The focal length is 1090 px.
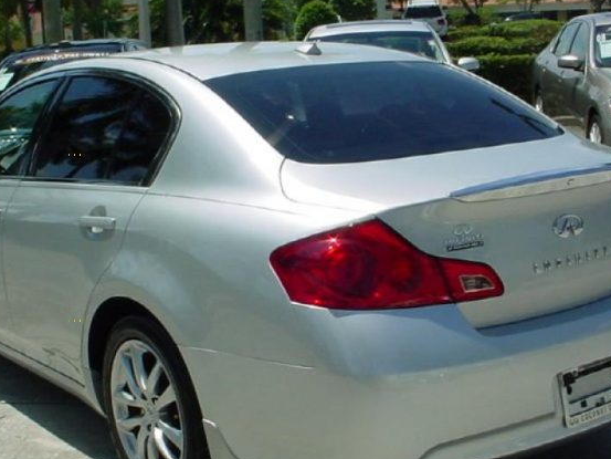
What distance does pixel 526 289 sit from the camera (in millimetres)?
3307

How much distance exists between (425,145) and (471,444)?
109 cm

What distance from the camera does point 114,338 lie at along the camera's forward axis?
3900mm

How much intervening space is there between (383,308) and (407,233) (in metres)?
0.23

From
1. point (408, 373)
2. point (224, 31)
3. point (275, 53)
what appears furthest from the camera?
point (224, 31)

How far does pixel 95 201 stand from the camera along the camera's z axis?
405cm

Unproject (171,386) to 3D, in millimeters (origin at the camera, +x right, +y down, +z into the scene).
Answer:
(-447, 525, 3625)

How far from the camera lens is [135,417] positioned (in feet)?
12.9

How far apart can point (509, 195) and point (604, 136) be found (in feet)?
22.4

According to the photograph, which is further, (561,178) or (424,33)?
(424,33)

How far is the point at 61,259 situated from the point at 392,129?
1355 mm

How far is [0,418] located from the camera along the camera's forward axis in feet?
16.3

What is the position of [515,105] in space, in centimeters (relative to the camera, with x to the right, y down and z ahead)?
(85, -50, 442)

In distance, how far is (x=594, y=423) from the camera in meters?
3.41

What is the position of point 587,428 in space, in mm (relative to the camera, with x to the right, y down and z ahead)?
(877, 619, 3390)

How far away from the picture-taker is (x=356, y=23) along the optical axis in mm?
13693

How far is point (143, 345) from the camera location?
3753mm

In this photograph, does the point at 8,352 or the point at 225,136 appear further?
the point at 8,352

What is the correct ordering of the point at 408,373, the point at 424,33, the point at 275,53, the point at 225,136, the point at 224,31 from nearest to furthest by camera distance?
the point at 408,373 → the point at 225,136 → the point at 275,53 → the point at 424,33 → the point at 224,31

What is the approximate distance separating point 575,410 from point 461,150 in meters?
0.95

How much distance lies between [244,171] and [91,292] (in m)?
0.84

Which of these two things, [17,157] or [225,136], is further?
[17,157]

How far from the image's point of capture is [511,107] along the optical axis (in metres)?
4.37
